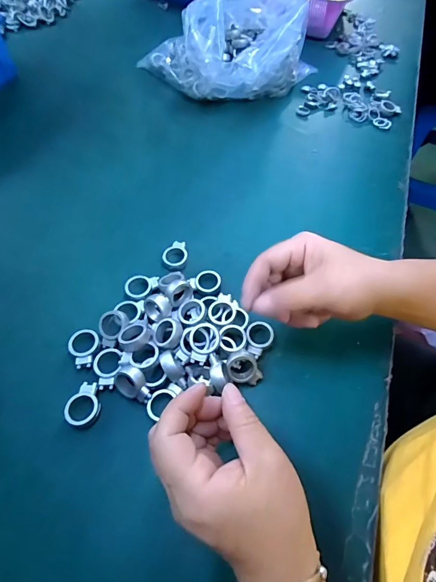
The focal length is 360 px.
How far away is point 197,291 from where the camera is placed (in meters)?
0.37

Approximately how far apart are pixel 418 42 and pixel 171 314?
70.7cm

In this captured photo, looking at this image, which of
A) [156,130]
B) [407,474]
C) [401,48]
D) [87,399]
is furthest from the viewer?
[401,48]

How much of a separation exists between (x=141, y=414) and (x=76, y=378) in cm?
6.4

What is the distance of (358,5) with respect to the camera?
2.344 feet

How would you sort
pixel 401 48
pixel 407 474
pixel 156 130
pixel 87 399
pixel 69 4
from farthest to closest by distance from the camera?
pixel 69 4, pixel 401 48, pixel 156 130, pixel 87 399, pixel 407 474

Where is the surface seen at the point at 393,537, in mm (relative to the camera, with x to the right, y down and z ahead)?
(119, 165, 251)

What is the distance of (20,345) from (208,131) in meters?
0.36

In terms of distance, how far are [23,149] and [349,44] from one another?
592 mm

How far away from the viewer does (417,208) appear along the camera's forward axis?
1249mm

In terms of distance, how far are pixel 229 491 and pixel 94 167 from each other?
42.1 centimetres

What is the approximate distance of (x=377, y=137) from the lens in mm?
511

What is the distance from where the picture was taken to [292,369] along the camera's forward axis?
0.34m

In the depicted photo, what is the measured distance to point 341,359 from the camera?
1.114ft

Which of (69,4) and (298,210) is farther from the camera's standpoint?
(69,4)

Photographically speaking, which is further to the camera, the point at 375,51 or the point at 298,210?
the point at 375,51

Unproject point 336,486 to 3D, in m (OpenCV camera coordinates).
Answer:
(0.092, 0.149, 0.286)

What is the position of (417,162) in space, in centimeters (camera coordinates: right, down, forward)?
(83.3, -53.5, 141.9)

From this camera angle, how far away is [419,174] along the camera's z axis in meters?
1.45

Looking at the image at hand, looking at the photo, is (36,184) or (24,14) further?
(24,14)

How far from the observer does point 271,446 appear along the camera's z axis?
225mm

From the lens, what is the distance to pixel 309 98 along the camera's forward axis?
1.799 feet

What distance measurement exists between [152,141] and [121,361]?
1.071 ft
